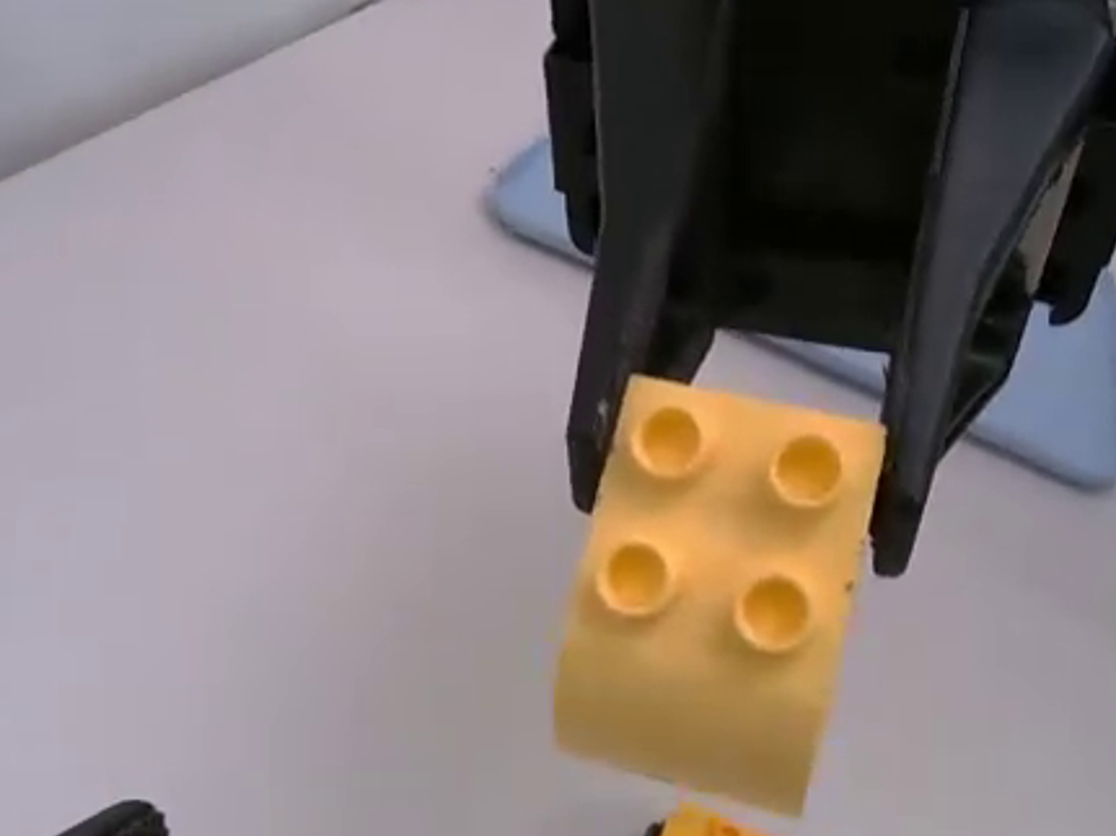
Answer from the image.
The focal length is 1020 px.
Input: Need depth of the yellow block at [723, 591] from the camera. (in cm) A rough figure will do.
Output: Somewhere near 11cm.
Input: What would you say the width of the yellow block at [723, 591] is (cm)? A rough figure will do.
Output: About 3cm across.
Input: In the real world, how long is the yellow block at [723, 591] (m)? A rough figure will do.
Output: About 0.05m, I think.
